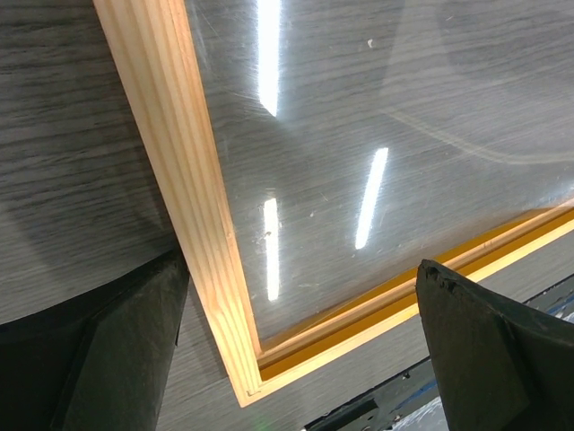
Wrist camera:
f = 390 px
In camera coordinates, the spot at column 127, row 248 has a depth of fourteen centimetres.
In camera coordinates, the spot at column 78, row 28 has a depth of ten centimetres.
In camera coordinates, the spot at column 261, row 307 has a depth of nineteen centimetres.
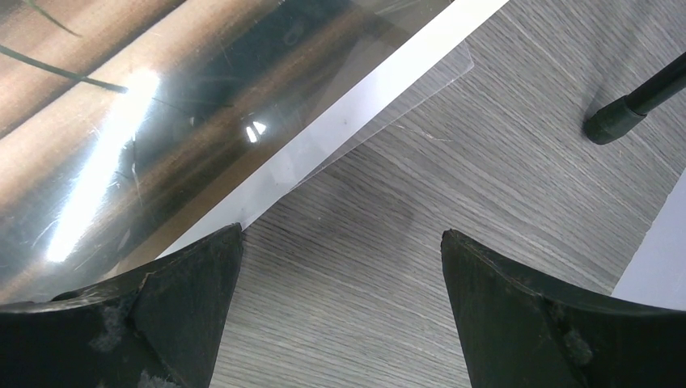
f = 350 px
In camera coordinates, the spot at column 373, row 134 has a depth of sixteen centimetres.
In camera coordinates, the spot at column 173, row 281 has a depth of nine centimetres.
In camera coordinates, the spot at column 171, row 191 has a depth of fourteen centimetres.
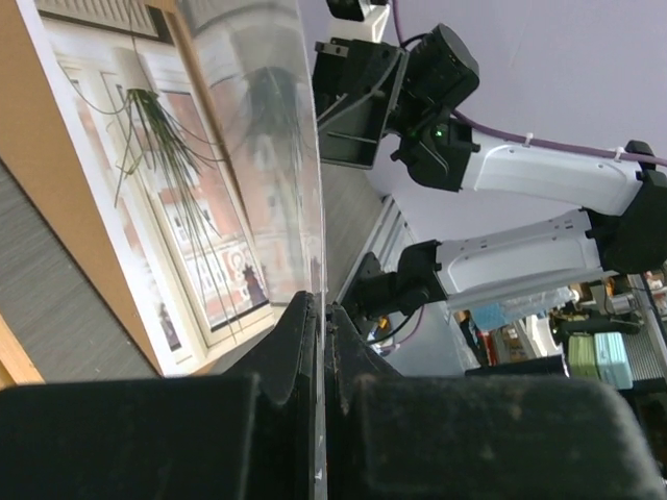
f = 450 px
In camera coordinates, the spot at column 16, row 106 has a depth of thirty-six centimetres.
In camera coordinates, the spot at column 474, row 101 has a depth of eighty centimetres.
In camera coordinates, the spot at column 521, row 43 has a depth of seventy-three centimetres.
